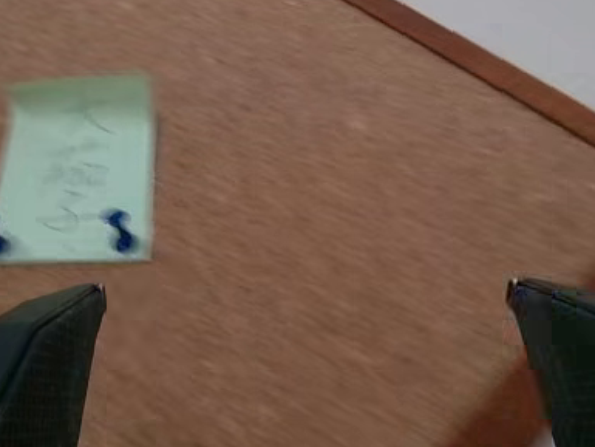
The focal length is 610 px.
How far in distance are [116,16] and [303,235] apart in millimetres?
138

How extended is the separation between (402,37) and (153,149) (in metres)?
0.125

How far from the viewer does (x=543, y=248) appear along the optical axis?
0.201m

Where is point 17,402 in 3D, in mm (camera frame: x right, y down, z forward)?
(-31, 20, 65)

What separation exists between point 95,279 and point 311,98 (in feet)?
0.363

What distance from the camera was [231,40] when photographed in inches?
10.04

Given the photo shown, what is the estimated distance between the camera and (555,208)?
0.214 m

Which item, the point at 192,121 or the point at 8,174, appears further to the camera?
the point at 192,121

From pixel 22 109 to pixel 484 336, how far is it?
0.174 m

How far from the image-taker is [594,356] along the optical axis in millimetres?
81

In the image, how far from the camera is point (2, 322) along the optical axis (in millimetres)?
76

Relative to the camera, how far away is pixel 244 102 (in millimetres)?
231

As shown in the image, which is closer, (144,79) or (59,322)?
(59,322)

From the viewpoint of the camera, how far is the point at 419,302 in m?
0.182

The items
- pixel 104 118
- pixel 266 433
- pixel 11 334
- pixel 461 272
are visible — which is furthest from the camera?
pixel 104 118

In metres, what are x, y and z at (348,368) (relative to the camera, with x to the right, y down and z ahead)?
(0.014, 0.039, 0.165)

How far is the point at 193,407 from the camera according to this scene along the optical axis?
0.498ft

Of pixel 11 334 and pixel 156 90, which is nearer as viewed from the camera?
pixel 11 334

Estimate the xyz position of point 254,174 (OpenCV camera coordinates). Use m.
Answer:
(-0.015, -0.017, 0.207)

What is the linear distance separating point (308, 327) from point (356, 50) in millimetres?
137

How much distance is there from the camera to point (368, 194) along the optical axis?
20.7 centimetres

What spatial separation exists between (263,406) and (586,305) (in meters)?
0.092

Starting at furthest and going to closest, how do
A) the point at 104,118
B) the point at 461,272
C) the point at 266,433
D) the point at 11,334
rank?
the point at 104,118 → the point at 461,272 → the point at 266,433 → the point at 11,334
